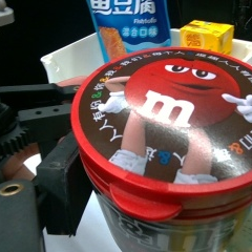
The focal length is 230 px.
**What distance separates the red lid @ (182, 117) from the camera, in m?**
Roughly 0.051m.

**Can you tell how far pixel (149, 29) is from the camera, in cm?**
34.6cm.

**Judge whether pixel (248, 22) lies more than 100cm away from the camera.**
Yes

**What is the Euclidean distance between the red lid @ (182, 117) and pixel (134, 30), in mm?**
About 338mm, straight-line.

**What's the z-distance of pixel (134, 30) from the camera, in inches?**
I'd estimate 14.0in.

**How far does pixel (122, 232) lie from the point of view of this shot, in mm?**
Its depth is about 66mm.

